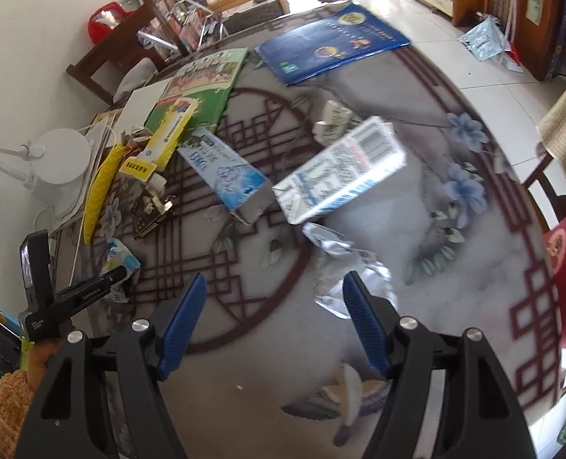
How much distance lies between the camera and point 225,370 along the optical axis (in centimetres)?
22.6

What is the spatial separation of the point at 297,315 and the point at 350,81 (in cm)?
31.9

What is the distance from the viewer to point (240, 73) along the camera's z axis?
384 mm

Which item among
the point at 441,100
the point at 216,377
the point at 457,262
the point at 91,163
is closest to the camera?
the point at 457,262

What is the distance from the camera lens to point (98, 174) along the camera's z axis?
36.8 cm

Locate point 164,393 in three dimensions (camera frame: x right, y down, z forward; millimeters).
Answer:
(-147, 212, 232)

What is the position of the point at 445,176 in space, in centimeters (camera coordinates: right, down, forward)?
(17.9, -5.4, 22.3)

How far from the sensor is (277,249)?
255 mm

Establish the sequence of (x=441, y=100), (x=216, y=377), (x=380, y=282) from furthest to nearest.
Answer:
1. (x=441, y=100)
2. (x=216, y=377)
3. (x=380, y=282)

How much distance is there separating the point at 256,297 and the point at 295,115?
237 mm

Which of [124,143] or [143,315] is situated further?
[124,143]

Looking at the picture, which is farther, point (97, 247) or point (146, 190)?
point (97, 247)

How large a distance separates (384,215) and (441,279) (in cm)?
8.8

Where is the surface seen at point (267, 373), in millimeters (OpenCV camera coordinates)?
(-14, 144, 214)

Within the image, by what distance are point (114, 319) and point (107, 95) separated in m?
0.783

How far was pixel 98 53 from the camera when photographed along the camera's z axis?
1.624 feet

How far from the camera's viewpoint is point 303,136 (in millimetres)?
292

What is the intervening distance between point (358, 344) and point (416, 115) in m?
0.275

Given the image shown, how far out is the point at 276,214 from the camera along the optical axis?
0.881 ft

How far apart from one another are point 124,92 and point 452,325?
0.924m

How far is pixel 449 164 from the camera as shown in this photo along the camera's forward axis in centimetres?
22.5

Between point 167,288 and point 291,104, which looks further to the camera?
point 291,104

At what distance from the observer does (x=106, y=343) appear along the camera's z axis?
0.217ft
